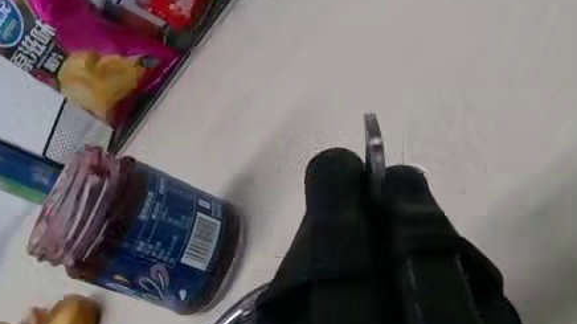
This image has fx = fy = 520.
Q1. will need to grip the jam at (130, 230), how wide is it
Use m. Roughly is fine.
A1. ~0.05 m.

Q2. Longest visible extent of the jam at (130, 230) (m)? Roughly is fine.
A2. ~0.09 m.

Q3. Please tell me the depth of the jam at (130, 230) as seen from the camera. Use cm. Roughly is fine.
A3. ~21 cm.

